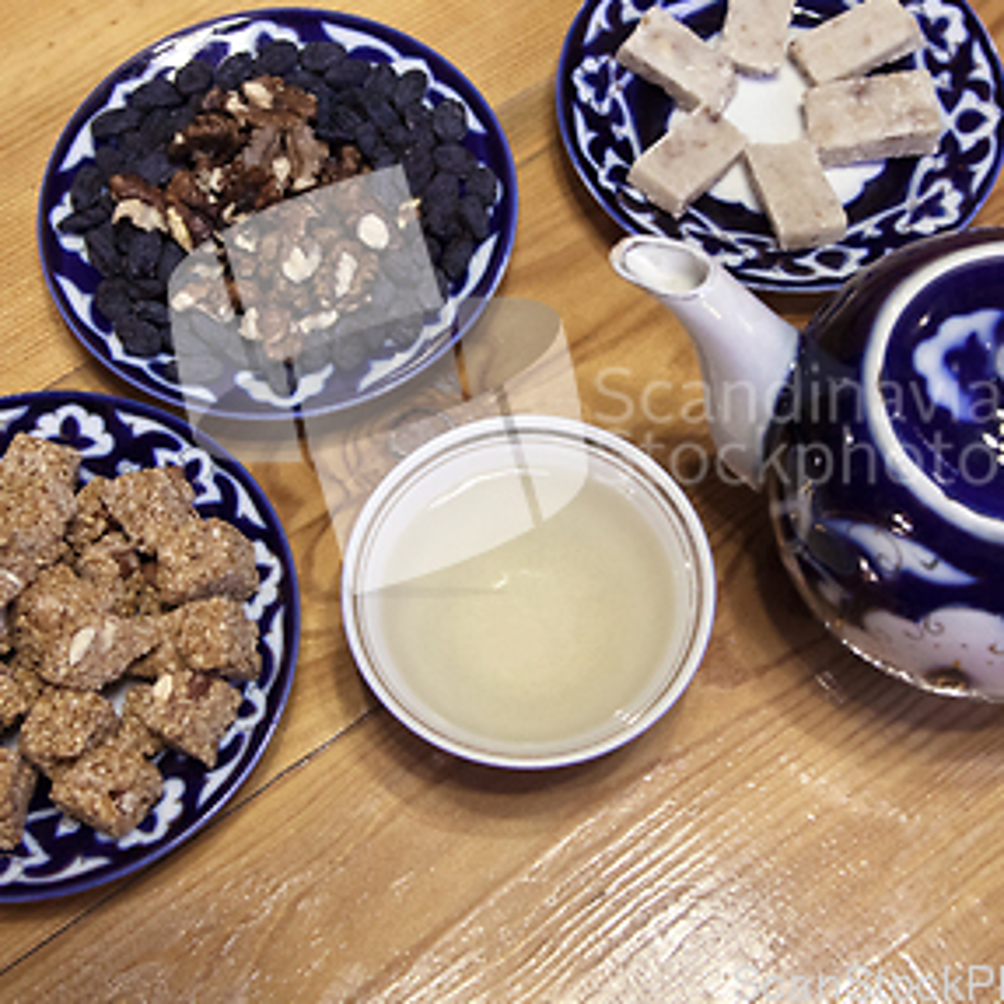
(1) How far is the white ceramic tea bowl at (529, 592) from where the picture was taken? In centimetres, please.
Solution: 51.6 cm or so.
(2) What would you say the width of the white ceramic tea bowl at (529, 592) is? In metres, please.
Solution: About 0.112 m.
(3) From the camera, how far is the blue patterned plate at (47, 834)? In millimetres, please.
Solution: The blue patterned plate at (47, 834) sits about 494 mm away.
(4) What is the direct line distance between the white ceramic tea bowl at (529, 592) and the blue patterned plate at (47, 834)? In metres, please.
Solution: It's about 0.156 m.
